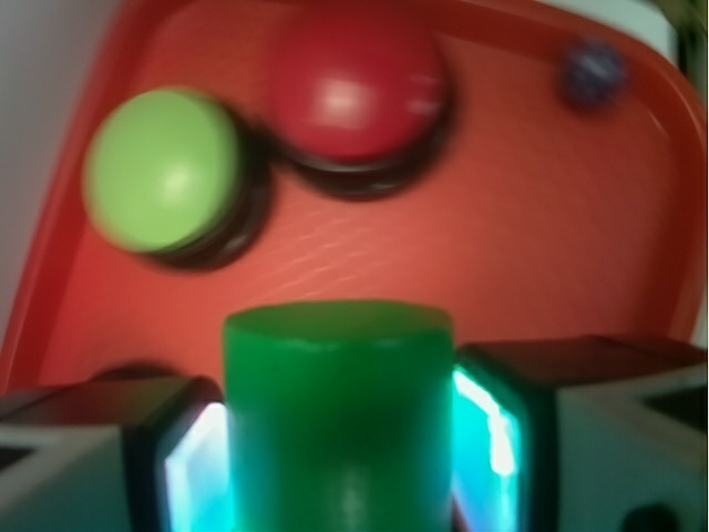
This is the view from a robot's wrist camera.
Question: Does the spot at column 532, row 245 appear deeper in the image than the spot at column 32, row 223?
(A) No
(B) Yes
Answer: A

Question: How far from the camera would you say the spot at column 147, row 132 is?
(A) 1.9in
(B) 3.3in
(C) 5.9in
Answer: C

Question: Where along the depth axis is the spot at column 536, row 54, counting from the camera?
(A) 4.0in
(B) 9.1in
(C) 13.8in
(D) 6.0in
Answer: D

